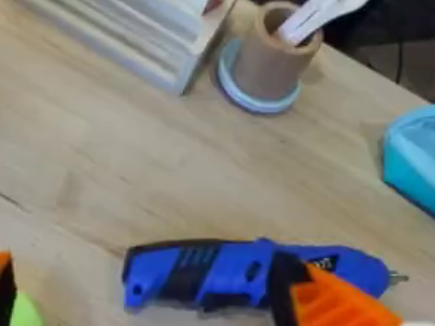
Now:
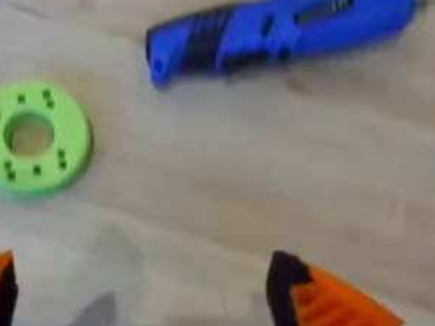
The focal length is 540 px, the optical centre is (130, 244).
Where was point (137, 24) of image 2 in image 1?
[120, 238]
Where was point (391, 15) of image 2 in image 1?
[370, 282]
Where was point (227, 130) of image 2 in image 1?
out of view
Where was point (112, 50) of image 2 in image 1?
[86, 258]
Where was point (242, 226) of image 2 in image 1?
out of view
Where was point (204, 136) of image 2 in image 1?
out of view
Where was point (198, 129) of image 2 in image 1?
out of view
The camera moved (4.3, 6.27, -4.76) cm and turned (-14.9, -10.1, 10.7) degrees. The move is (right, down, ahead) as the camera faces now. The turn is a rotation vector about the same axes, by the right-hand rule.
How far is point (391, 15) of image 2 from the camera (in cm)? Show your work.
Match in image 1: (370, 282)
Lens distortion: small
Corrected for the turn = (370, 282) rotated by (14.9, 10.1, -10.7) degrees = (493, 75)
Shift in x = 493 - 391 = 102 px
Pixels from centre = 493 - 130 = 363 px
Depth = (focal length * move right - pixels from centre * move ahead) / shift = (540 * 4.3 - 363 * (-4.76)) / 102 = (2322 - (-1727.88)) / 102 = 4049.88 / 102 = 39.7 cm
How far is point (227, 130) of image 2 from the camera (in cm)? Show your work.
Match in image 1: out of view, so can't triangulate
Estimated depth ~ 41.9 cm
